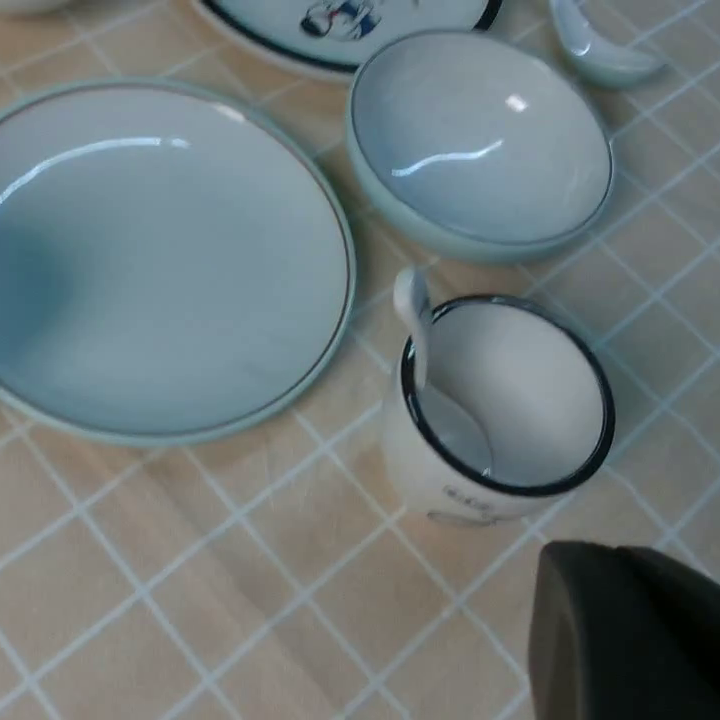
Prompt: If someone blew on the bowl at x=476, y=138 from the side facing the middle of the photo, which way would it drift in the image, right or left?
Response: right

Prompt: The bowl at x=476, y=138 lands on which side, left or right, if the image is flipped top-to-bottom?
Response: right

